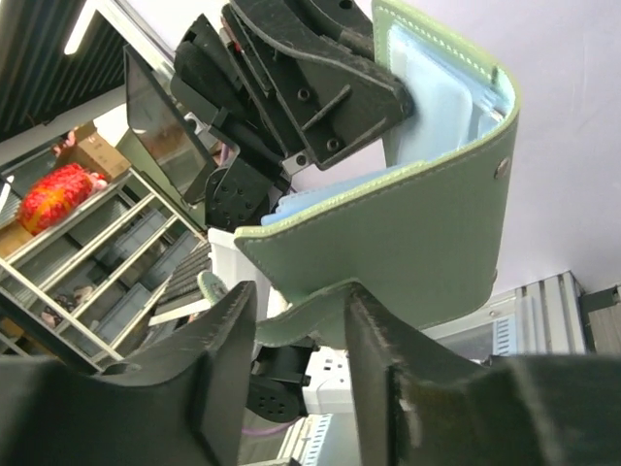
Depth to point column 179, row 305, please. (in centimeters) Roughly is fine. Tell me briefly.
In this image, the depth of point column 179, row 305 is roughly 78 cm.
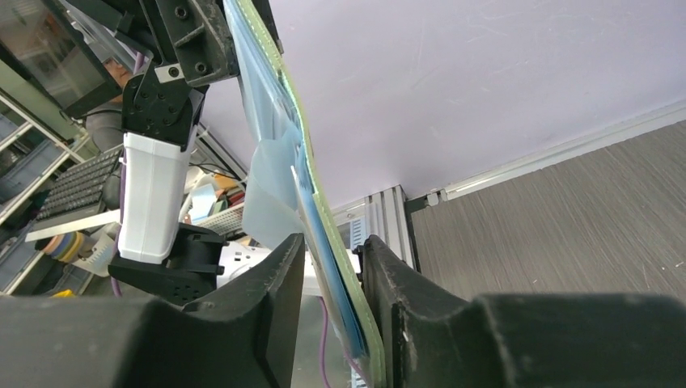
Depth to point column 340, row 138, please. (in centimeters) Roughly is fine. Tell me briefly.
In this image, the depth of point column 340, row 138 is roughly 73 cm.
